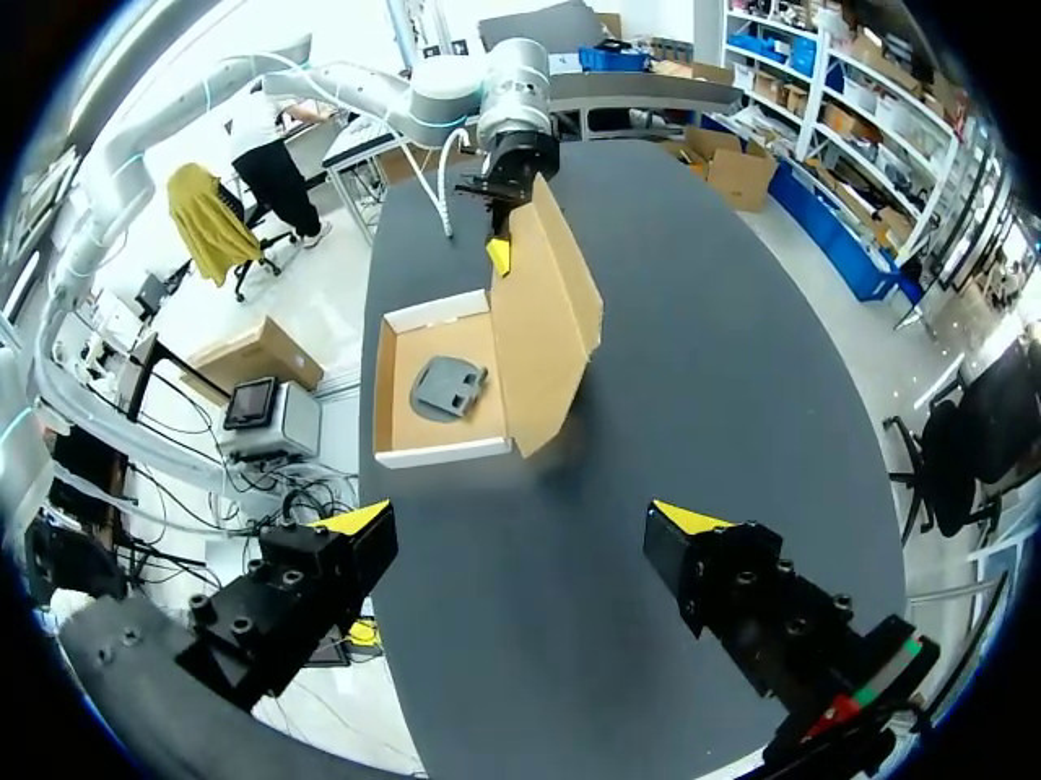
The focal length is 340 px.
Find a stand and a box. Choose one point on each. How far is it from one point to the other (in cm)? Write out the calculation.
Stand: pixel (448, 385), depth ≈ 38.3 cm
Box: pixel (441, 450), depth ≈ 33.3 cm
Gap across the image ≈ 6.6 cm
Depth gap = 38.3 − 33.3 = 5.0 cm
Distance = √(gap across the image² + depth gap²) = √(6.6² + 5.0²) = 8.3 cm
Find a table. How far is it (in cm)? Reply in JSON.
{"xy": [732, 325], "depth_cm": 40.0}
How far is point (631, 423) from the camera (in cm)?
35.7
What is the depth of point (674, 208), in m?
0.53
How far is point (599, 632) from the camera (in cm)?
26.3
